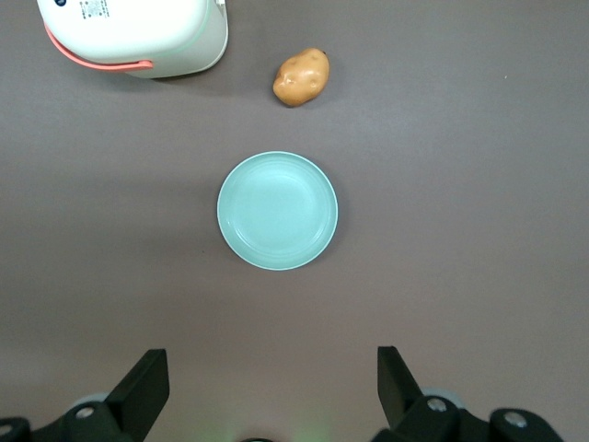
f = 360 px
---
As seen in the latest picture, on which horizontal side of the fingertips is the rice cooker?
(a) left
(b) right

a

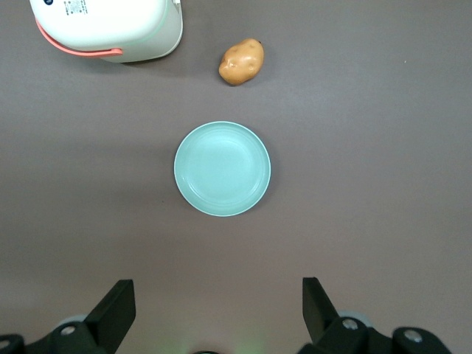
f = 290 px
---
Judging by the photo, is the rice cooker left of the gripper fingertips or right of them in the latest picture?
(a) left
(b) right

a

